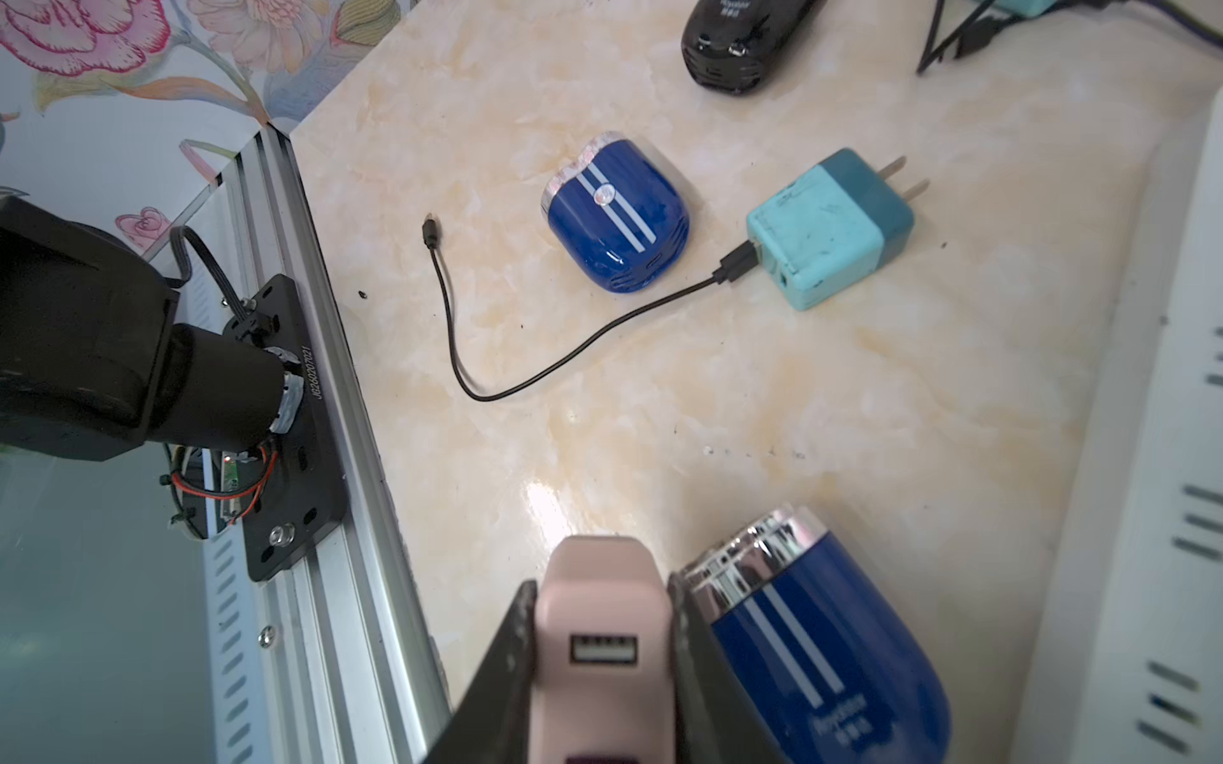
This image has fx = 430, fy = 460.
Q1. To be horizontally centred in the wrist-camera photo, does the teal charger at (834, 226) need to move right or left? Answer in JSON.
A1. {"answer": "left"}

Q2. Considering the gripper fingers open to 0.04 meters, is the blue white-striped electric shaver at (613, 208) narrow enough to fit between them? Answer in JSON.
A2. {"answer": false}

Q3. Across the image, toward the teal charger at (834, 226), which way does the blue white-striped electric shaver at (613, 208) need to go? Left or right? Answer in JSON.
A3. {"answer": "right"}

